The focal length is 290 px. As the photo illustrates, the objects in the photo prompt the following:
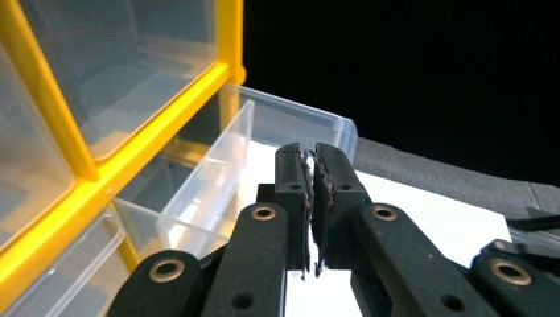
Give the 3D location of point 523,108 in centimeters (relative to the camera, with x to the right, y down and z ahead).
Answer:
(90.2, -18.5, 105.3)

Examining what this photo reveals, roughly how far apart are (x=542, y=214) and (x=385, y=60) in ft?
3.511

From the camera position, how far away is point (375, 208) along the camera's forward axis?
75mm

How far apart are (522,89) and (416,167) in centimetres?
53.8

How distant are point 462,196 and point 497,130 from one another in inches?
13.82

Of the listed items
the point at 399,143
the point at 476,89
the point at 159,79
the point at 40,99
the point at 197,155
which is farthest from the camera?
the point at 399,143

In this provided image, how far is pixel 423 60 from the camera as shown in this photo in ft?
3.356

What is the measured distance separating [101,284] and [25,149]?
0.088m

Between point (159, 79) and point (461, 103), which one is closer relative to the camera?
point (159, 79)

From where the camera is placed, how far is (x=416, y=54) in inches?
39.96

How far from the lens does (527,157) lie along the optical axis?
1183 mm

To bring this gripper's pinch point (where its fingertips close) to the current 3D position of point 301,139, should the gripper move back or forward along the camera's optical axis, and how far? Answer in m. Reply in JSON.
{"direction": "forward", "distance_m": 0.111}

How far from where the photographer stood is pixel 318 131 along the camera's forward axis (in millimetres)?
213

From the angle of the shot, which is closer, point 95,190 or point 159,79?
point 95,190

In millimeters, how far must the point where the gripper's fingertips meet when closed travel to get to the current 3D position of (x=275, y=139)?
122

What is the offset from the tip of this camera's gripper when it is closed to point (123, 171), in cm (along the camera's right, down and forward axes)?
(-7.9, -0.2, 1.3)

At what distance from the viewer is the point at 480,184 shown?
55.42 inches

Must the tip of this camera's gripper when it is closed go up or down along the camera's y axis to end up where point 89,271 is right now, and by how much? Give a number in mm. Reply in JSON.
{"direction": "down", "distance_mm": 38}

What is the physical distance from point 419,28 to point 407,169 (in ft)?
2.247

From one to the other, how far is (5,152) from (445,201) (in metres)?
0.478

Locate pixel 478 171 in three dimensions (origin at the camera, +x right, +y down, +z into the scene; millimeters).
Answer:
(901, 55, 1290)

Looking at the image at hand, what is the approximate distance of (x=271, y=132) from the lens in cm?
23.0

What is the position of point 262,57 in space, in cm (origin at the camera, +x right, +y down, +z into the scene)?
(-7.3, -41.0, 115.8)

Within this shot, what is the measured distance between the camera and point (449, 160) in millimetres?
1284

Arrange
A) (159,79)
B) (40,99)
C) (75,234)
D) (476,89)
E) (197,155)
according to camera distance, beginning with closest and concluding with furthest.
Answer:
1. (40,99)
2. (75,234)
3. (159,79)
4. (197,155)
5. (476,89)

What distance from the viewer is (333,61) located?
1.101m

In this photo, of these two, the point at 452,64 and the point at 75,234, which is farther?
the point at 452,64
